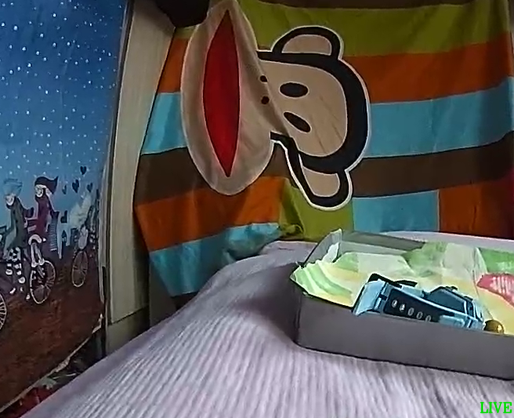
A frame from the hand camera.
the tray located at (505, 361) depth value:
27 centimeters.
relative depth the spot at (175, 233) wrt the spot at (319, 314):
119 centimeters.
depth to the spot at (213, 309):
34 centimeters.
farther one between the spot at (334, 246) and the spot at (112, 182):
The spot at (112, 182).
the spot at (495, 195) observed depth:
144 centimeters.
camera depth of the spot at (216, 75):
159 centimeters.
